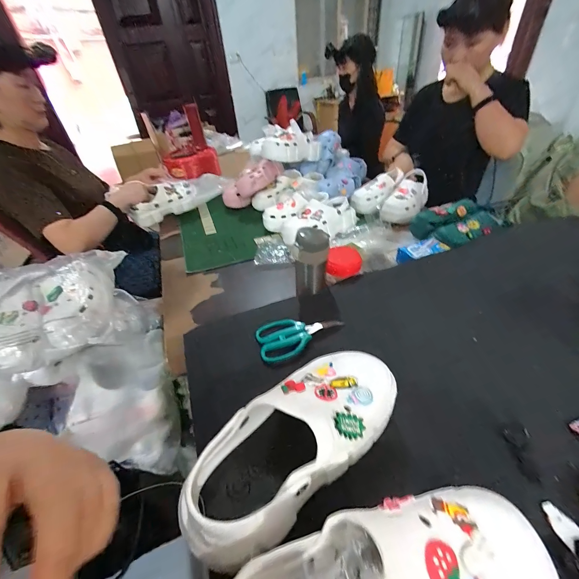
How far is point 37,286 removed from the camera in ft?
1.938

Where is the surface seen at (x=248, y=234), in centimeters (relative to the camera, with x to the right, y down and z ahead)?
(-14.8, -20.1, 101.1)

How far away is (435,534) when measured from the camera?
0.654 ft

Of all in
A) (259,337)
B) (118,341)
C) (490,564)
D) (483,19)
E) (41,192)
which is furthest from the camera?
(41,192)

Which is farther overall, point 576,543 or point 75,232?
point 75,232

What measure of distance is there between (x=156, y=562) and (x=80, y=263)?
23.86 inches

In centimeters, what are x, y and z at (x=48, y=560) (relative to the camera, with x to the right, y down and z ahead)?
(-10.9, 12.3, 12.6)

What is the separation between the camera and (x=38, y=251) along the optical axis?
3.142 ft

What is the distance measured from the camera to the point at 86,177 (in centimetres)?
109.2

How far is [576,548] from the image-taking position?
0.245 meters

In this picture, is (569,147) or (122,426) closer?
(122,426)

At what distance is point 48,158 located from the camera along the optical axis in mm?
985

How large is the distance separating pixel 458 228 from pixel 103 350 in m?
0.950

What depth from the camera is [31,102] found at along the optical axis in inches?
34.01

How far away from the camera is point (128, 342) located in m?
0.705

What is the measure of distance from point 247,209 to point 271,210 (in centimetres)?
25.4

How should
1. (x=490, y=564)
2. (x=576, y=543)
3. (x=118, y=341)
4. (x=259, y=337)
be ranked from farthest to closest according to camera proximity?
(x=118, y=341) → (x=259, y=337) → (x=576, y=543) → (x=490, y=564)

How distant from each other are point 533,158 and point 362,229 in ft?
6.941

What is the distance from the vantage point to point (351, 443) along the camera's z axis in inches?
10.82

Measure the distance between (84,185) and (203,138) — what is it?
0.857 meters

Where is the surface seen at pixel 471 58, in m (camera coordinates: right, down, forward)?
(0.586, -0.742, 0.893)

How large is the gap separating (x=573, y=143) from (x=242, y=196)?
1.919m

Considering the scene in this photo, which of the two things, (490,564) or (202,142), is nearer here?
(490,564)
